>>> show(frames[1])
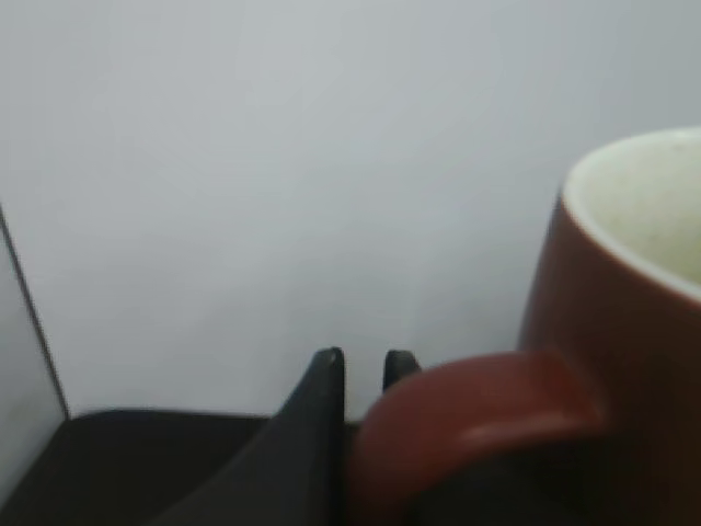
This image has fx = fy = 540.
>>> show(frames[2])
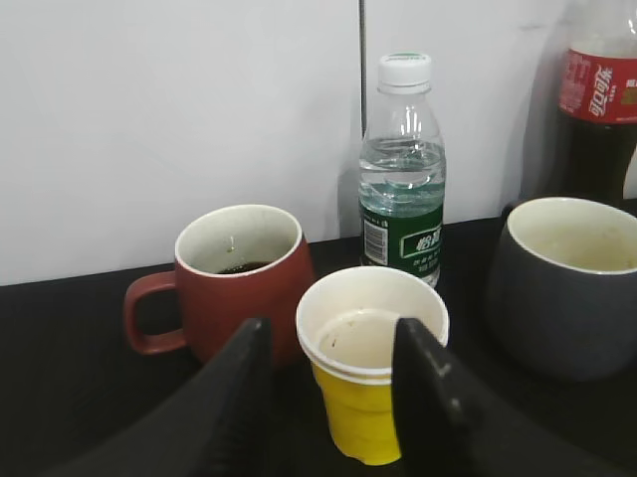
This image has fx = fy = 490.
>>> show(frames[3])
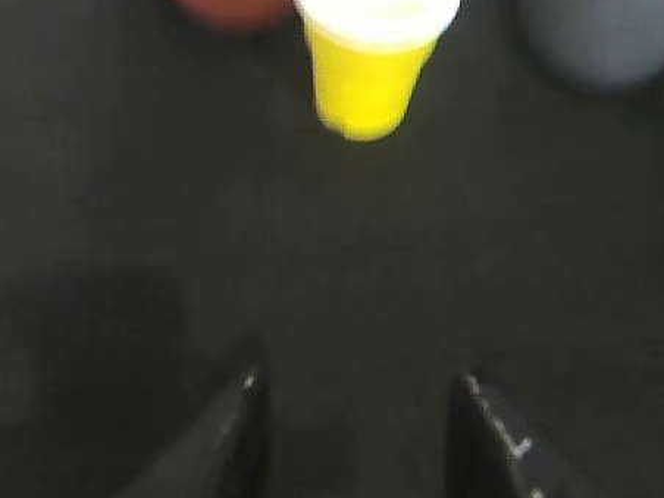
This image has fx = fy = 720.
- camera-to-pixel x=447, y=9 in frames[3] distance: 30 cm
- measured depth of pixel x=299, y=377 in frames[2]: 30 cm
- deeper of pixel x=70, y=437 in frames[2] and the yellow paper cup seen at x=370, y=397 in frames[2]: Pixel x=70, y=437 in frames[2]
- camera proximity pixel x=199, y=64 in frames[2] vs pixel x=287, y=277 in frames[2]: Pixel x=287, y=277 in frames[2]
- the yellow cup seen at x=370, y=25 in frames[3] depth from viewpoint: 29 cm
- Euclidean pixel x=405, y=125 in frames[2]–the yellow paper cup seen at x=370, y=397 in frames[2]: 16 cm
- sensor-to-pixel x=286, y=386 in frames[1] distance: 35 cm
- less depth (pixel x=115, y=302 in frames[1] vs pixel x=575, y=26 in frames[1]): Pixel x=575, y=26 in frames[1]
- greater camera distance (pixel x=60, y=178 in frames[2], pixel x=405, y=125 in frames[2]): Pixel x=60, y=178 in frames[2]
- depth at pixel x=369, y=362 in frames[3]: 31 cm
